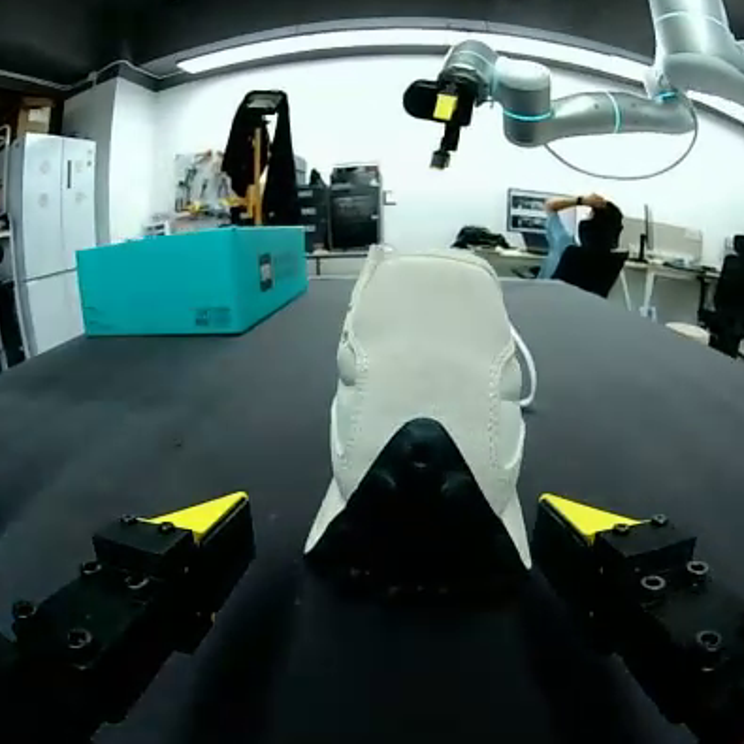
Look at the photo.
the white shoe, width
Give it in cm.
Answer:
About 6 cm
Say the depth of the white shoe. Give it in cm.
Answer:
About 12 cm
